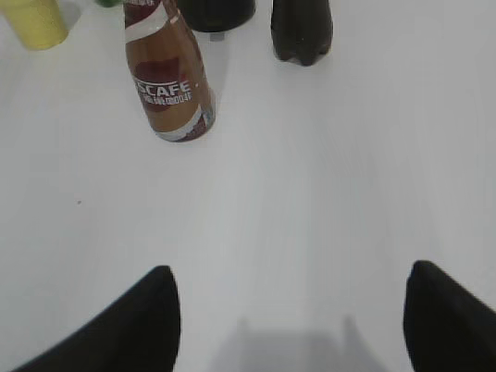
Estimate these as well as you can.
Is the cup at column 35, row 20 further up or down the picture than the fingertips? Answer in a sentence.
The cup at column 35, row 20 is further up in the picture.
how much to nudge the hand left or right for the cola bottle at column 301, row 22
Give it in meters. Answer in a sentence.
The left/right gap between the gripper fingers and the cola bottle at column 301, row 22 measures 0.013 m right.
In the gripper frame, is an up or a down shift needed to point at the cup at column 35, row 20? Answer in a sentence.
In gripper coordinates, pointing straight at the cup at column 35, row 20 requires the gripper to move up.
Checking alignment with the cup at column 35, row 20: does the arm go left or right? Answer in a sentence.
With the gripper as reference, the cup at column 35, row 20 sits to the left.
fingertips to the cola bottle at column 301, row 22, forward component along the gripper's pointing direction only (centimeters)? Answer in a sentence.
The cola bottle at column 301, row 22 lies ahead of the gripper tips, along the gripper axis, by 31.4 cm.
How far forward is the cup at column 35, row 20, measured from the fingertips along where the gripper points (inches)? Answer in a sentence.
The cup at column 35, row 20 lies ahead of the gripper tips, along the gripper axis, by 14.7 in.
